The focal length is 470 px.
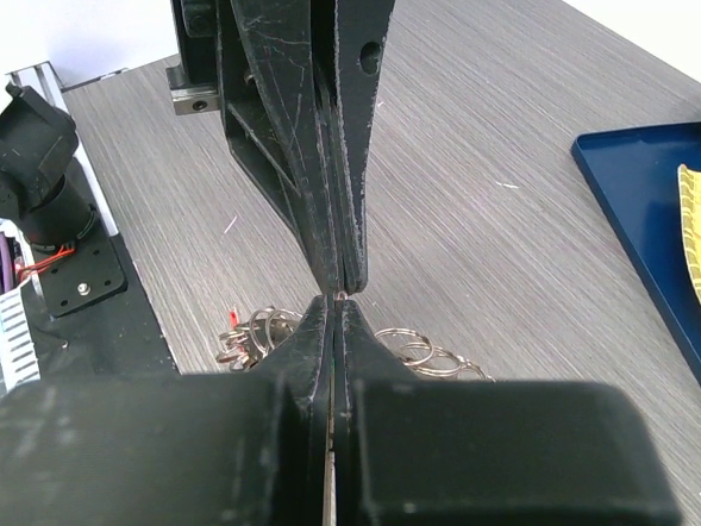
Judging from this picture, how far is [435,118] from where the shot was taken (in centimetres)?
55.5

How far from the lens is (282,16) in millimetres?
122

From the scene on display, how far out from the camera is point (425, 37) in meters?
0.644

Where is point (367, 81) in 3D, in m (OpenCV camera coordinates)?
(0.005, -0.056, 0.143)

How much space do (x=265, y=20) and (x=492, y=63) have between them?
569 mm

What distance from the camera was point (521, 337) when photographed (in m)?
0.405

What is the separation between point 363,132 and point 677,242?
1.440 ft

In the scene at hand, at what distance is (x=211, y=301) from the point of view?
0.425 meters

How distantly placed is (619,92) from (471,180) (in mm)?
253

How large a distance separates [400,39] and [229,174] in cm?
32.3

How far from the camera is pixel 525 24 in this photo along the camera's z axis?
0.659 metres

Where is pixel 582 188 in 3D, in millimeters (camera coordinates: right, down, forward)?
(247, -79, 494)

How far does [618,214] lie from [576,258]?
2.97 inches

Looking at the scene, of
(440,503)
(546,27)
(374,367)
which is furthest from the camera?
(546,27)

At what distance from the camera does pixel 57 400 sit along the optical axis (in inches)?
1.31

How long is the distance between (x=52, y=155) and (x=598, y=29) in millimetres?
700

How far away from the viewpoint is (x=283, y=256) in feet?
1.481

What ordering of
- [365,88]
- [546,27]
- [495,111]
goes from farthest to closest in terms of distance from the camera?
[546,27], [495,111], [365,88]

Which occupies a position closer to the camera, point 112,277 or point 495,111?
point 112,277

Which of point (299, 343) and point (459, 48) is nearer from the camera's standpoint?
point (299, 343)

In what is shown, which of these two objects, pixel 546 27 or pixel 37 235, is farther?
pixel 546 27

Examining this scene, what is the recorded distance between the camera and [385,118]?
0.556 meters

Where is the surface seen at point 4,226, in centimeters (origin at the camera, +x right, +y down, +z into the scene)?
(-35.7, -3.7, 47.1)
